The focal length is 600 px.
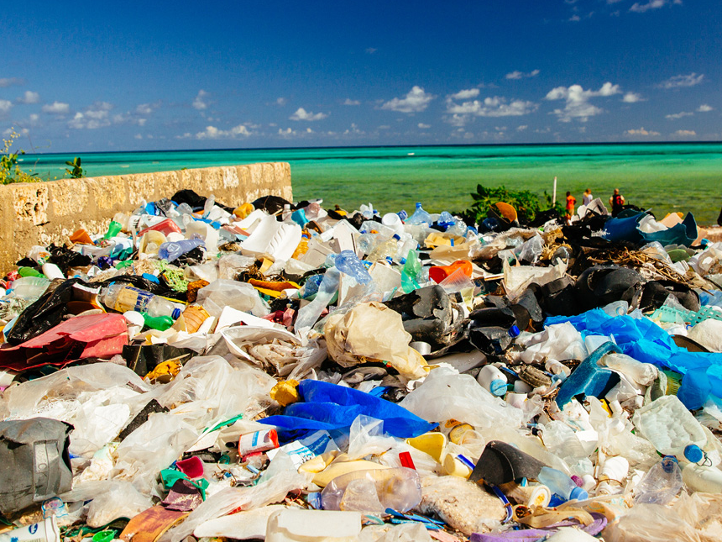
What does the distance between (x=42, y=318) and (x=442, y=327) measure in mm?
1927

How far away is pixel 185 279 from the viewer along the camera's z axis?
3.75 meters

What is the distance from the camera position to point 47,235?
14.2 ft

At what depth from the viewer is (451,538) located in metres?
1.60

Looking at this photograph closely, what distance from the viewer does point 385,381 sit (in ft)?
8.29

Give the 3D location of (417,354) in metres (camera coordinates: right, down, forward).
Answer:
(0.26, 0.37, 2.67)

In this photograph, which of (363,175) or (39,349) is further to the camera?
(363,175)

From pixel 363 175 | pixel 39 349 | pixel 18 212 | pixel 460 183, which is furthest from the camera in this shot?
pixel 363 175

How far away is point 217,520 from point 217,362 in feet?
3.11

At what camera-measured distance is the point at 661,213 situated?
1529 centimetres

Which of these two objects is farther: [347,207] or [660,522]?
[347,207]

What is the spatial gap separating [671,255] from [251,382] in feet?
10.5

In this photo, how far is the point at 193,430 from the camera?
217 centimetres

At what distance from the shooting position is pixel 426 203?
18741 millimetres

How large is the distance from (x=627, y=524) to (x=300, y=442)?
3.52ft

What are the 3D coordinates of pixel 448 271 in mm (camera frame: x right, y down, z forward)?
(568, 3, 3819)

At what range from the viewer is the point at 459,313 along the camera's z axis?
3039 mm

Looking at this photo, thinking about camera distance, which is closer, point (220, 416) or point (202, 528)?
point (202, 528)

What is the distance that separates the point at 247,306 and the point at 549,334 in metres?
1.64

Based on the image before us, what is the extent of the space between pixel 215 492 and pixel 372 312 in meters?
1.03

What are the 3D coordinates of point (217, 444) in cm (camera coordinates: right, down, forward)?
(-48, 59, 214)

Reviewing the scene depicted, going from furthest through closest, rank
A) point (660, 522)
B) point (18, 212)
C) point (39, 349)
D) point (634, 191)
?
point (634, 191) → point (18, 212) → point (39, 349) → point (660, 522)

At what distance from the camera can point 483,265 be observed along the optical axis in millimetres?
4377
